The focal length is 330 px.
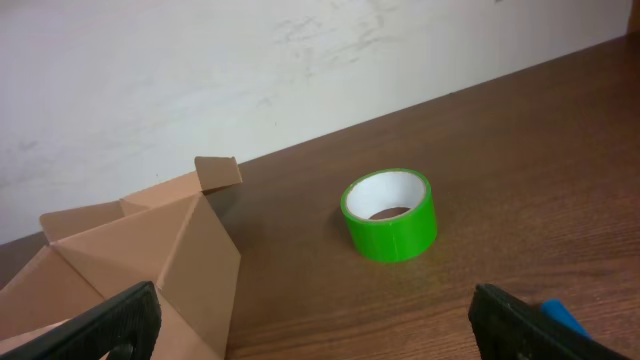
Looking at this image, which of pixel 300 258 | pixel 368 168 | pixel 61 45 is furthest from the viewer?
pixel 61 45

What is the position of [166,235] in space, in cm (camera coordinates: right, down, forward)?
(-16.9, 6.4, 36.2)

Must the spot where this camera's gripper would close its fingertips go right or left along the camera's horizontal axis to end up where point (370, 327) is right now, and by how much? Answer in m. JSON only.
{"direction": "right", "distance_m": 0.044}

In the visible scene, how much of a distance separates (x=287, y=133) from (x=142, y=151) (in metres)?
0.28

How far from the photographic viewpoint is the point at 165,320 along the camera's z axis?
0.23 meters

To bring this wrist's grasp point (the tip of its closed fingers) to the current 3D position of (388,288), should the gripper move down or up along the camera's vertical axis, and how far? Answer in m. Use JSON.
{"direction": "down", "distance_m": 0.063}

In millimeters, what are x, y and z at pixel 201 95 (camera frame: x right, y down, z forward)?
(-208, -149, 581)

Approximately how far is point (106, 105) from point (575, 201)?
0.70 meters

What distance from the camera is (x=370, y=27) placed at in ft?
1.78

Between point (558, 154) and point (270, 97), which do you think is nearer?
point (558, 154)

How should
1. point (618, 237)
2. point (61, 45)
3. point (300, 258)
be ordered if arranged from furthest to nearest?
point (61, 45), point (300, 258), point (618, 237)

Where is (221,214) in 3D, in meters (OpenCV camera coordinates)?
(-0.147, 0.055, 0.501)

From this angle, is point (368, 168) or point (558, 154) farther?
point (368, 168)

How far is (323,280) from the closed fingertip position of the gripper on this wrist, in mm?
237

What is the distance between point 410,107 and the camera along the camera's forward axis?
1.985 ft

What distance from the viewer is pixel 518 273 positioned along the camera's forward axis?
0.26 metres

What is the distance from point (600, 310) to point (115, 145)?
2.360 feet

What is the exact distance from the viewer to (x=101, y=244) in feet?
1.19

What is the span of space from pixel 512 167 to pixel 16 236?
95.3cm

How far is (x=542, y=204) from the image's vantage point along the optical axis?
311 mm

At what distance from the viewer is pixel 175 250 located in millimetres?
257

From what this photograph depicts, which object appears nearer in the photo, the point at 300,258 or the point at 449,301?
the point at 449,301

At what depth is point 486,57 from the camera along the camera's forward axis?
576mm

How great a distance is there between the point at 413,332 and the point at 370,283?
0.201 feet

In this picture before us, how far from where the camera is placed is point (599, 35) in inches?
22.30

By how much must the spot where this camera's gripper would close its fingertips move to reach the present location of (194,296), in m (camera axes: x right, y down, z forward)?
(-0.100, 0.062, 0.170)

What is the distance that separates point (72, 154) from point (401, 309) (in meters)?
0.67
